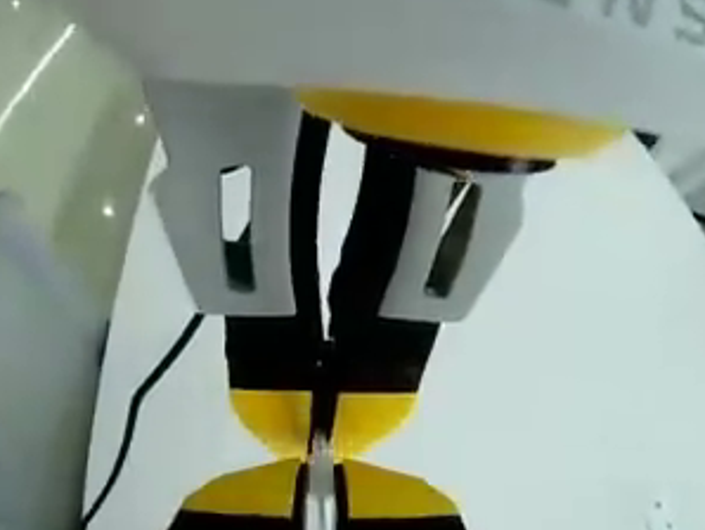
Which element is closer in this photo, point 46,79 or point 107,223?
point 107,223

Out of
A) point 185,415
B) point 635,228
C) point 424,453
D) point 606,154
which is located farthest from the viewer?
point 606,154

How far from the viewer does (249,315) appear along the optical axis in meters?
0.125

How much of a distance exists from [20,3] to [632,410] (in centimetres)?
370.1

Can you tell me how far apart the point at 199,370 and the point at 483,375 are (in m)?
0.291

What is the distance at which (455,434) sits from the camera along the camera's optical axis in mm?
455

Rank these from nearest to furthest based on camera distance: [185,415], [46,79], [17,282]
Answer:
[17,282]
[185,415]
[46,79]

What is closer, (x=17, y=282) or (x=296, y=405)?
(x=296, y=405)

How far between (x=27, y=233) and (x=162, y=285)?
0.146 metres

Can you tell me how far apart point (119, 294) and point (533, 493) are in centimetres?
44.2

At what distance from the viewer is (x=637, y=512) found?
45.5cm

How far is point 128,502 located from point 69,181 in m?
1.846

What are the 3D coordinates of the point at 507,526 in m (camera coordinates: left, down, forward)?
(-0.147, 0.246, 0.407)

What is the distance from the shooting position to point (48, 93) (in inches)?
80.42

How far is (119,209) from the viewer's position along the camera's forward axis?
1.800 meters

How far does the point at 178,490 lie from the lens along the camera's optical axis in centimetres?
33.8

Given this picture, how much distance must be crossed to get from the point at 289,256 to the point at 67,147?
2219 millimetres

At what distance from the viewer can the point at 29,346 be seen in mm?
330

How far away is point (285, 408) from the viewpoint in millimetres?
139

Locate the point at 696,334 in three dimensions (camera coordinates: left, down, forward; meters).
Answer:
(-0.600, 0.134, 0.715)

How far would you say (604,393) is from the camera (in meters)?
0.557

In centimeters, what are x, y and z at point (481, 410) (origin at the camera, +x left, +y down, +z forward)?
(-13.2, 14.9, 48.4)
